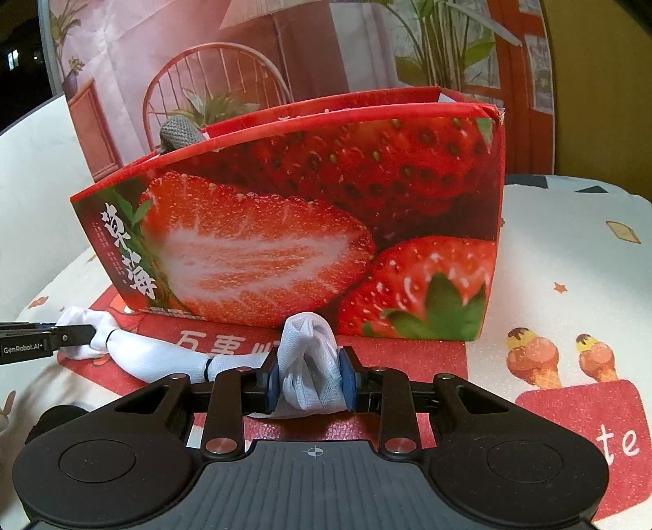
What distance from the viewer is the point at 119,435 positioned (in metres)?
0.05

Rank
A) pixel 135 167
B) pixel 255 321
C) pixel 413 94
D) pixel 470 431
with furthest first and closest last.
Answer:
pixel 413 94 → pixel 255 321 → pixel 135 167 → pixel 470 431

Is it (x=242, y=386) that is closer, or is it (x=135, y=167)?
(x=242, y=386)

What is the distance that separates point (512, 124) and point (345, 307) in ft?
1.66

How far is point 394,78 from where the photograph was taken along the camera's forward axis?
17.08 inches

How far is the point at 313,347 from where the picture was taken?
12.5 centimetres

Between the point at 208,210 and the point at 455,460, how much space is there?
15.5 centimetres

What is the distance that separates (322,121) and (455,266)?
88 millimetres

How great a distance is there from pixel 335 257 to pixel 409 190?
5.1 cm

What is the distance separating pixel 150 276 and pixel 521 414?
0.793 feet

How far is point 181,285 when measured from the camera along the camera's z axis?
0.676ft

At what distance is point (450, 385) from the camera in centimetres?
8.1

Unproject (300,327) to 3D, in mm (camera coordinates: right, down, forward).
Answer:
(-5, 19, 129)

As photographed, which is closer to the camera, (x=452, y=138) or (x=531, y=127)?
(x=452, y=138)

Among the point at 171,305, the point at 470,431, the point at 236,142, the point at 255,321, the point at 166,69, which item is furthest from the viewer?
the point at 166,69

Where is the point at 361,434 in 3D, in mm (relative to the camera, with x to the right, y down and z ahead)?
(23, 71, 129)

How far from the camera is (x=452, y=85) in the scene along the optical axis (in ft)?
1.32

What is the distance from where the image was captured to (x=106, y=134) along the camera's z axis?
64.8 cm

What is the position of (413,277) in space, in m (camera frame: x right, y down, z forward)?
(0.049, -0.003, 0.144)

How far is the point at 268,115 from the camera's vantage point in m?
0.32

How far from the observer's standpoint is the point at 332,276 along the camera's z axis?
159 mm

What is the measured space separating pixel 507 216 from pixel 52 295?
0.64m

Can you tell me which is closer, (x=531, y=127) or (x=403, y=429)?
(x=403, y=429)
